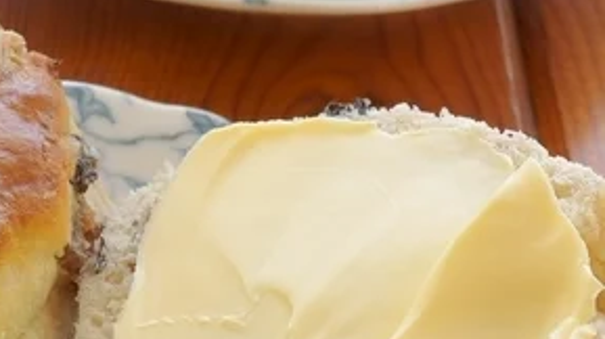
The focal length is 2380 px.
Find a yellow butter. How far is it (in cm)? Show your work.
Pixel: (354, 285)
Endpoints: (128, 298), (593, 277)
Apparent size = √((593 − 128)² + (298 − 277)²) = 465 px
True size ≈ 6.5 cm
Depth = focal length × true size / apparent size = 2380 × 6.5 / 465 = 33.3 cm
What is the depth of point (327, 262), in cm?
33.4
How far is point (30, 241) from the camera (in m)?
0.337
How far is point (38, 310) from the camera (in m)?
0.343
